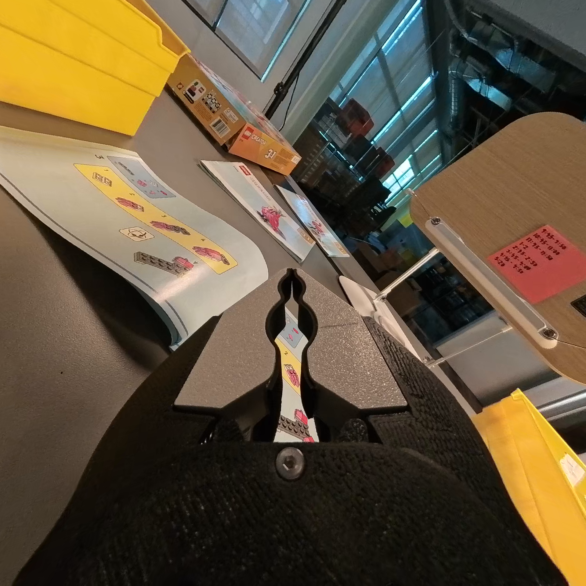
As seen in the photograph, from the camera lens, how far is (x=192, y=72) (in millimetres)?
423

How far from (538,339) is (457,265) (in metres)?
0.123

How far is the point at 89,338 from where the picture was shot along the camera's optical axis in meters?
0.123

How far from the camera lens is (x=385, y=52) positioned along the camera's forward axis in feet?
11.778

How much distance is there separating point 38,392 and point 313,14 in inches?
159.12

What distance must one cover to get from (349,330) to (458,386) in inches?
154.50

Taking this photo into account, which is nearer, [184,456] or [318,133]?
[184,456]

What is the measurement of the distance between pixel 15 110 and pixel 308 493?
30.1 centimetres

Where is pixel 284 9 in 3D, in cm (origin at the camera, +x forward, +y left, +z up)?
(257.4, 8.5, 296.4)

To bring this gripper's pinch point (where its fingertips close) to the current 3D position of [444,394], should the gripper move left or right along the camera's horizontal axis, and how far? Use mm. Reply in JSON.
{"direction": "right", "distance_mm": 42}

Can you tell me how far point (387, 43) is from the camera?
3.503 metres

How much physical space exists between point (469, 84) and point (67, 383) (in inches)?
211.10

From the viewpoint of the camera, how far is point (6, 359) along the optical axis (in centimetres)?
9.9

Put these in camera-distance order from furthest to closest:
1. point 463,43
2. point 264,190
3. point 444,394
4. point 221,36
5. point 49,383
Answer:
1. point 463,43
2. point 221,36
3. point 264,190
4. point 49,383
5. point 444,394

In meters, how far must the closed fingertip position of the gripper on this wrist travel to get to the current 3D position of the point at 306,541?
0.125

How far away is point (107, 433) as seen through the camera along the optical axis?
0.059 meters

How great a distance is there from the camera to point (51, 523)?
82 millimetres

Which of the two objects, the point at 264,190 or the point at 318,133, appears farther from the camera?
the point at 318,133

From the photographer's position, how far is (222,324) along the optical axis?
0.092m

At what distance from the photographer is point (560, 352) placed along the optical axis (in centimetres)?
28.1

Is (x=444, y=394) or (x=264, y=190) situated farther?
(x=264, y=190)

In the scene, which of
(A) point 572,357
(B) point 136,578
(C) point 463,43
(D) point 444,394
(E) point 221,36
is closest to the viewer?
(B) point 136,578

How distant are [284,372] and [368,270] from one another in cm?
293.6

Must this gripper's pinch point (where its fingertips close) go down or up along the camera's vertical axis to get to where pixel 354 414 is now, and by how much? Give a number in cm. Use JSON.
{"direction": "down", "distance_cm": 4.5}

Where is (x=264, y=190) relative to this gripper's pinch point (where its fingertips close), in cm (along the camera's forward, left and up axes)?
(29.4, 5.1, 17.3)

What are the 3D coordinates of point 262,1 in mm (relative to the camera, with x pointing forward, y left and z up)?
(2426, 297, 2875)

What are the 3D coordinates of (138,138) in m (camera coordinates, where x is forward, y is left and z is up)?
(0.273, 0.172, 0.172)
